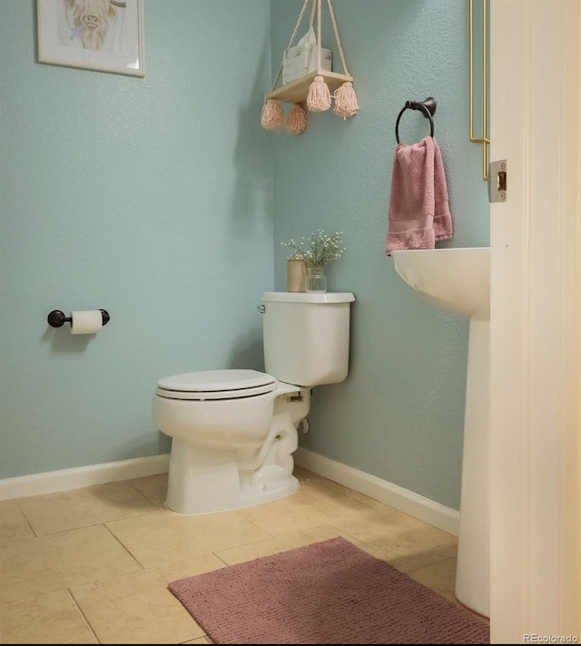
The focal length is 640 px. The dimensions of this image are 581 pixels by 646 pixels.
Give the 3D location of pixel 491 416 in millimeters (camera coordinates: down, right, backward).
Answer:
(174, 373, -1197)

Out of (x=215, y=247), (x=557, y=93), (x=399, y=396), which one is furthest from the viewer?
(x=215, y=247)

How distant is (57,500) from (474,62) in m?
2.07

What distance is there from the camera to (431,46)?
2062mm

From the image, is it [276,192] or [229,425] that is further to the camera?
[276,192]

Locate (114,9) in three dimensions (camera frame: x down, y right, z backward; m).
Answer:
(-1.24, -0.69, -2.55)

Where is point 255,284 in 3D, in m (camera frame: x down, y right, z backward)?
(-0.17, -0.16, -2.92)

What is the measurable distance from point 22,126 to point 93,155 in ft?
0.89

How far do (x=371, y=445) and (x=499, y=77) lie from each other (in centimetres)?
156

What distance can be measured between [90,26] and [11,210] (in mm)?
783

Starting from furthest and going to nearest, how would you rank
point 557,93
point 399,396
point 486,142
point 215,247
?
point 215,247 > point 399,396 > point 486,142 > point 557,93

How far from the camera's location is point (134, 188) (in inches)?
103

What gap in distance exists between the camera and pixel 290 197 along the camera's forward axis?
2.82 meters

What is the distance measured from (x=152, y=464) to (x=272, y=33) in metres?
1.97

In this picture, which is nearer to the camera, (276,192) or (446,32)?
(446,32)

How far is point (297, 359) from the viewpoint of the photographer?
2.43 metres

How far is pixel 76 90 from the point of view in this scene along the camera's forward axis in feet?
8.20

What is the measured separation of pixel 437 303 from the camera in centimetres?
160

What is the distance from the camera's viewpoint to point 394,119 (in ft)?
7.33

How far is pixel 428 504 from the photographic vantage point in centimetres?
214

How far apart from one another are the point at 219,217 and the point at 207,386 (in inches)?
36.7

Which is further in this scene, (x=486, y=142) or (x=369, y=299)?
(x=369, y=299)

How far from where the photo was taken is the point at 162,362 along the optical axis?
2725mm
